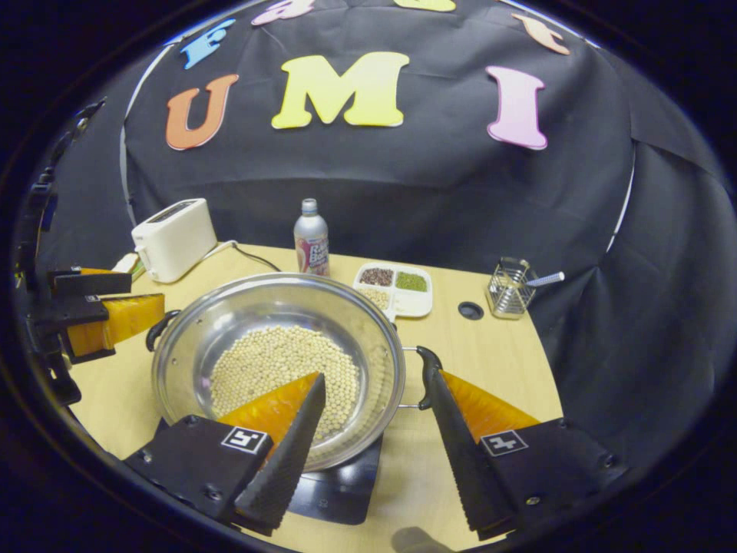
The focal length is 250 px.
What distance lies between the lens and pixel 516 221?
1.890 ft

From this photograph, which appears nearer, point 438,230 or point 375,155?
point 375,155

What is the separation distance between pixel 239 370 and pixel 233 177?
0.674 metres

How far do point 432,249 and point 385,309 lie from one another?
0.320 metres

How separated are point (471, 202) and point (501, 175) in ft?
0.393

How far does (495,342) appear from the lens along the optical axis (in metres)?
0.383

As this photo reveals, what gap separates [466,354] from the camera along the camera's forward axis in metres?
0.361

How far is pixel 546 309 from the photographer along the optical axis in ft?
2.283

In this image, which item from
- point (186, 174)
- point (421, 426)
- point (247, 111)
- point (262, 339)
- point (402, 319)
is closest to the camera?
point (421, 426)

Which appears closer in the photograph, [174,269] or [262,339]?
[262,339]

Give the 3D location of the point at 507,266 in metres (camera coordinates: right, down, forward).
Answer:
(0.281, -0.025, 0.445)

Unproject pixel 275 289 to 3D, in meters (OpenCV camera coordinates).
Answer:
(-0.123, 0.020, 0.313)

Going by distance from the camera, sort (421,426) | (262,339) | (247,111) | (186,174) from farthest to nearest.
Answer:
1. (186,174)
2. (247,111)
3. (262,339)
4. (421,426)

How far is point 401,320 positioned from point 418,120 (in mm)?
532

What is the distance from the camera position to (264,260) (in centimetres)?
58.8

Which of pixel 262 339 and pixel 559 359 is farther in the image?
pixel 559 359

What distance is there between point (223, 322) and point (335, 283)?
0.166 meters

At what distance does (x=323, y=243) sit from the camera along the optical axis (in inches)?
17.63

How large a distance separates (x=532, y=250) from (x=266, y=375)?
0.730 m

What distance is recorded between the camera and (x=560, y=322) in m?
0.697

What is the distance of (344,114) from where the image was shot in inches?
20.10

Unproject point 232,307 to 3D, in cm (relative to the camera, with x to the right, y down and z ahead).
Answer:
(-18.1, 4.6, 29.3)

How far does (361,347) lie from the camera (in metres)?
0.277
